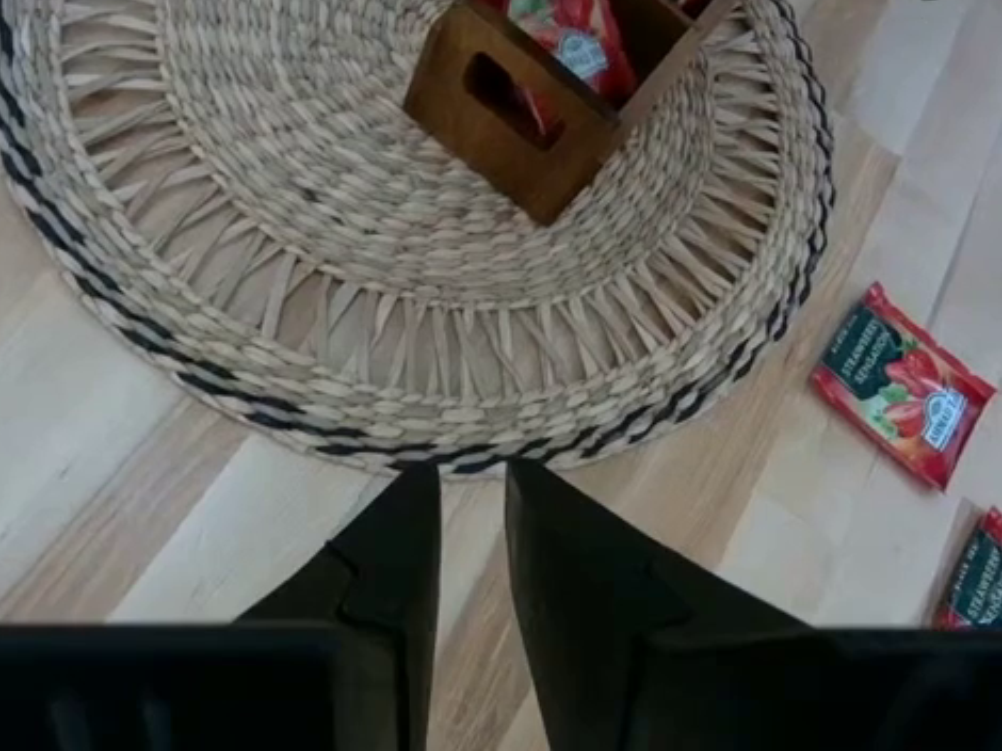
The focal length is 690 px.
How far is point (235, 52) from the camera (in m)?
0.28
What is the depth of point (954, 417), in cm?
30.3
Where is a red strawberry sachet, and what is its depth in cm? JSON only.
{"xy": [591, 56], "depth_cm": 25.7}
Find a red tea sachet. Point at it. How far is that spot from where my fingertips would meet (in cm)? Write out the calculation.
Where the fingertips would meet: at (477, 495), depth ≈ 11.0 cm
Red tea sachet: at (890, 378), depth ≈ 30.2 cm
Ahead = object depth - fingertip depth = 30.2 - 11.0 = 19.2 cm
Right of the fingertips ≈ 20.0 cm
Down from the fingertips ≈ -1.7 cm
Distance = √(ahead² + right² + down²) = √(19.2² + 20.0² + (-1.7)²) = 27.8 cm
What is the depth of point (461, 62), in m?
0.25
